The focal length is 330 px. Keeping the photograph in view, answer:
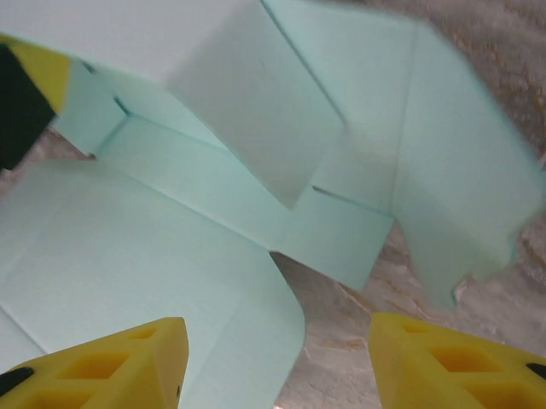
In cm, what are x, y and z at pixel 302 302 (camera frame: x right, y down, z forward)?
(1.8, 6.1, 20.8)

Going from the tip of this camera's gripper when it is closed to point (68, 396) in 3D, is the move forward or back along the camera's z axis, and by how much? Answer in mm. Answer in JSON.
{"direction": "back", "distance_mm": 34}

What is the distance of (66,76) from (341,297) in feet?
0.648

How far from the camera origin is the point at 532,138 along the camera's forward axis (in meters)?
0.184

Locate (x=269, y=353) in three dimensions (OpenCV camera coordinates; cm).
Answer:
(-0.2, 6.5, 14.6)

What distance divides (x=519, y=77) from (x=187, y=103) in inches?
8.08

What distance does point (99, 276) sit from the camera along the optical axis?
0.181 m

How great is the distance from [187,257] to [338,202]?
0.083 m

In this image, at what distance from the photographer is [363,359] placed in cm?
19.1

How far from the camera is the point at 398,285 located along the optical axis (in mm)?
192

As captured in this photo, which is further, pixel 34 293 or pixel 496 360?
pixel 34 293

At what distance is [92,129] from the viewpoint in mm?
216

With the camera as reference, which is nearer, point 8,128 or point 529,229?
point 8,128

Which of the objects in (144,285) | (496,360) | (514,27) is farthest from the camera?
(514,27)

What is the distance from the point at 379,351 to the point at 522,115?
176 millimetres

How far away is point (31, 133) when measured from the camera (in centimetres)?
16.3

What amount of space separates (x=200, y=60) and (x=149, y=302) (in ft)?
0.430

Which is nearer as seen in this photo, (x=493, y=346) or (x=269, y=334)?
(x=493, y=346)

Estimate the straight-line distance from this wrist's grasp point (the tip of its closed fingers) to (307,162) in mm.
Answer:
50

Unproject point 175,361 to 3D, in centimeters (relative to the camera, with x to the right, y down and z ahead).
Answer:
(-2.6, 4.1, 8.6)

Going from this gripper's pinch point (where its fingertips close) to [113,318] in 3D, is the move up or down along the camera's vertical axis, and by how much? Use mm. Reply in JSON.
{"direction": "down", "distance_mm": 23}

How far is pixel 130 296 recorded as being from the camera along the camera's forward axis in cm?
17.2

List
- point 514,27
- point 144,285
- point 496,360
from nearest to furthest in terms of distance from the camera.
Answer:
1. point 496,360
2. point 144,285
3. point 514,27

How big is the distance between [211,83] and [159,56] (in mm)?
13

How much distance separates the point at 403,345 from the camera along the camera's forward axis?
0.072 metres

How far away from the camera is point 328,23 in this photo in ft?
0.255

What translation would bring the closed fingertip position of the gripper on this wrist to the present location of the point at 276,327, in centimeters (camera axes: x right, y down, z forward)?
(0.0, 2.0, 5.8)
